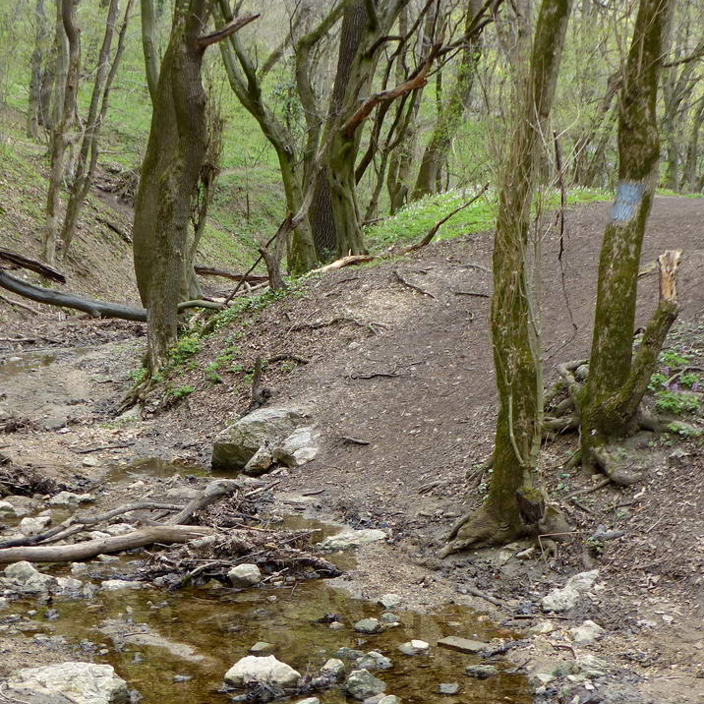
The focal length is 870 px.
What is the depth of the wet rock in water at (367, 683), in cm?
473.0
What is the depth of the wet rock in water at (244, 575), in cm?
635.5
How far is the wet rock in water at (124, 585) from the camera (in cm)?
625.0
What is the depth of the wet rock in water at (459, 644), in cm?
526.6
